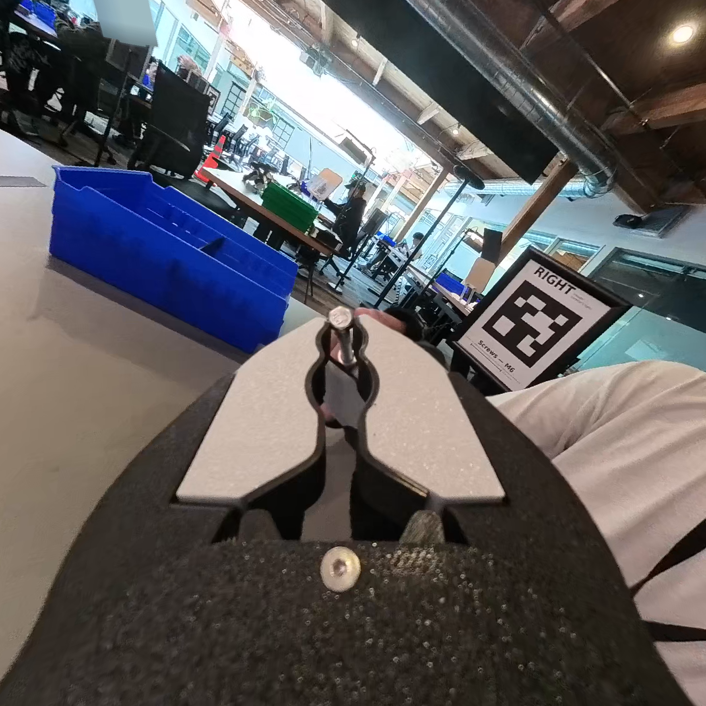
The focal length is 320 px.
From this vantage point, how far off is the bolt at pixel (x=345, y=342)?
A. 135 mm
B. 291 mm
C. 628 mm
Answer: A
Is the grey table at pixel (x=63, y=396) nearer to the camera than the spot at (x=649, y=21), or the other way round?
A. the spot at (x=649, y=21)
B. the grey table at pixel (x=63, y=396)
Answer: B
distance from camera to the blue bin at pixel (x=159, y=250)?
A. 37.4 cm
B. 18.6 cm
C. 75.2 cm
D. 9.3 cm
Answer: A
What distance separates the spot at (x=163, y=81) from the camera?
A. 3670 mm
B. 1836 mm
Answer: B
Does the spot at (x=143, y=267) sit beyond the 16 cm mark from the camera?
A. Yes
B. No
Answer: A
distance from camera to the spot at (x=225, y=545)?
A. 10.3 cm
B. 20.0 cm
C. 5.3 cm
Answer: C
